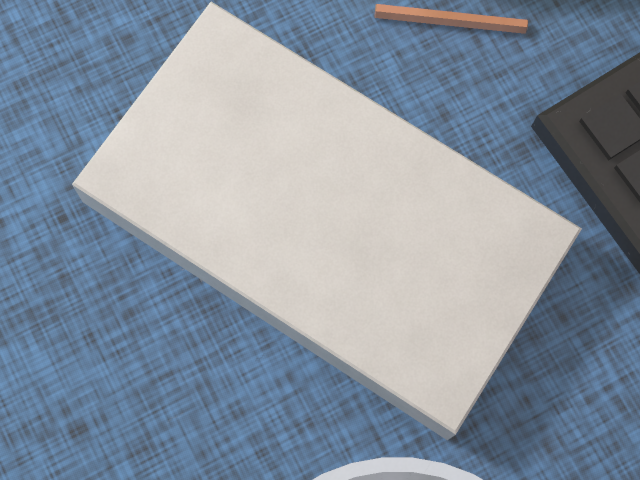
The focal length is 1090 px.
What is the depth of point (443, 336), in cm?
33.0
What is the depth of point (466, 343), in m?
0.329
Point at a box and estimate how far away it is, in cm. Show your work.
Pixel: (328, 218)
Opposite edges: (135, 101), (516, 335)
Apparent size = √((516 - 135)² + (335 - 101)²) = 447 px
Physical size ≈ 14.0 cm
Distance = focal length × physical size / apparent size = 1090 × 14.0 / 447 = 34.1 cm
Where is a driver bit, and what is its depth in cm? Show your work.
Pixel: (451, 18)
Opposite edges: (375, 10), (527, 26)
Apparent size = √((527 - 375)² + (26 - 10)²) = 153 px
Physical size ≈ 5.2 cm
Distance = focal length × physical size / apparent size = 1090 × 5.2 / 153 = 37.0 cm
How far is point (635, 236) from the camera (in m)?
0.347
